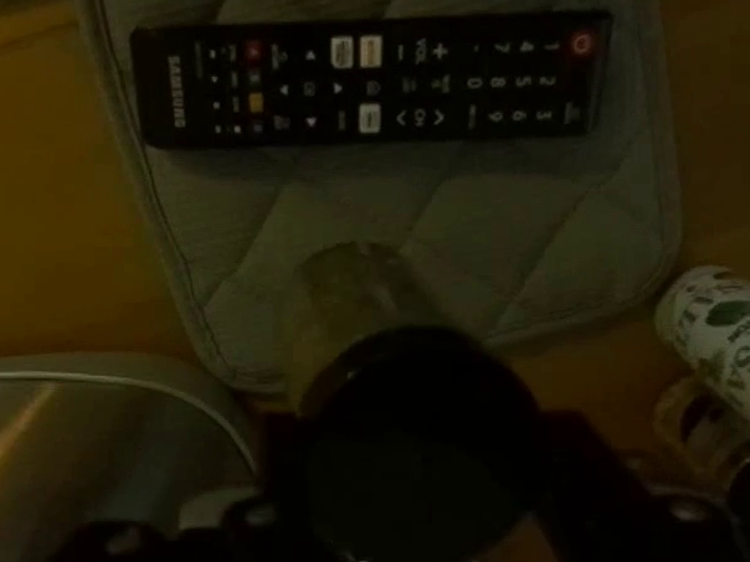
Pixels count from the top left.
With y measured downward from the top of the image, whose center has the higher y number, the Samsung remote or the quilted potholder? -> The quilted potholder
Which has less clearance from the photo's top edge, the Samsung remote or the quilted potholder? -> The Samsung remote
Would light from a torch held at the quilted potholder have to travel left or right across the picture to reach the Samsung remote? -> Left
To slide the quilted potholder toward the centre of the photo, which side of it should you push on, right or left? -> Right
